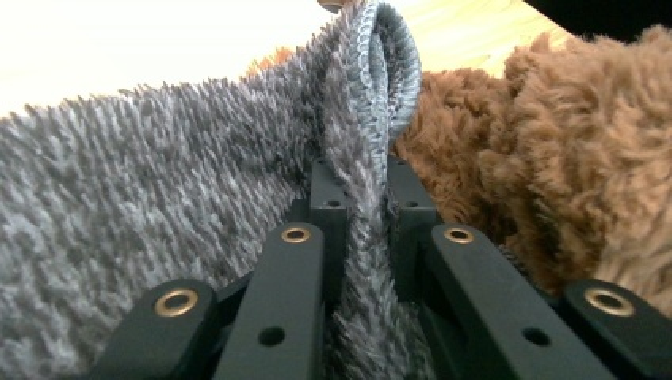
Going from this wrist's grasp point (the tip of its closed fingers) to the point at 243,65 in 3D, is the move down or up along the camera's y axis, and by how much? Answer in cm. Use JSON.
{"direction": "up", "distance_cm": 9.6}

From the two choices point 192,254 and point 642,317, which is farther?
point 192,254

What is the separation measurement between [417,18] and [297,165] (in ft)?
0.980

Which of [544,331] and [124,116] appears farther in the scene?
[124,116]

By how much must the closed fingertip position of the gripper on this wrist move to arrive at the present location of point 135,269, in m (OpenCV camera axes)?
(-0.073, 0.032, 0.009)

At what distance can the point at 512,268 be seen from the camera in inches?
2.61

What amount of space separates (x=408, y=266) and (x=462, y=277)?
24 millimetres

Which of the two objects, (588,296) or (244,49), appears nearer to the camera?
(588,296)

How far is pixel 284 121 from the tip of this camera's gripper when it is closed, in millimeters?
63

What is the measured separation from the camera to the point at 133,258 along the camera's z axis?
0.119 m

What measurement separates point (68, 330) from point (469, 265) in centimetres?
11.3

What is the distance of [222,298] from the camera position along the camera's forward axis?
0.070 meters

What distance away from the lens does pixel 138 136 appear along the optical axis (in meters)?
0.145

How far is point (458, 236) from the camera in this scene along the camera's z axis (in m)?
0.079

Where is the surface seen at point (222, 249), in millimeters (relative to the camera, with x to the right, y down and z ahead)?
(-43, 22, 129)

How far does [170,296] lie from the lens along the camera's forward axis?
2.42 inches

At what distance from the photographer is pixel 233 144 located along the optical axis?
6.27 inches

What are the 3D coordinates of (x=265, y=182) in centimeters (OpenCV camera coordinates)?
(-3.2, -0.3, 15.4)

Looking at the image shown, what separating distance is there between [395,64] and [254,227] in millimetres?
84

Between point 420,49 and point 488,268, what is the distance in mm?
319

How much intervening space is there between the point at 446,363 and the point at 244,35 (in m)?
0.305

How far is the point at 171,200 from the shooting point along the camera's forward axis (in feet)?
0.448

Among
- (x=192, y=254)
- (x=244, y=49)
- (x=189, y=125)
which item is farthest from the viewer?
(x=244, y=49)

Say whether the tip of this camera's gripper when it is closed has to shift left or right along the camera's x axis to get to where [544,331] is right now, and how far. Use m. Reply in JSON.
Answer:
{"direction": "right", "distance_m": 0.026}

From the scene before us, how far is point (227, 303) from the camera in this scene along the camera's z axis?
71 mm

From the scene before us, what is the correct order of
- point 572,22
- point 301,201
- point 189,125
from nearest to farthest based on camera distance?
point 301,201 < point 189,125 < point 572,22

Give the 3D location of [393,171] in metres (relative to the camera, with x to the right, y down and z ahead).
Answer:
(0.017, -0.006, 0.104)
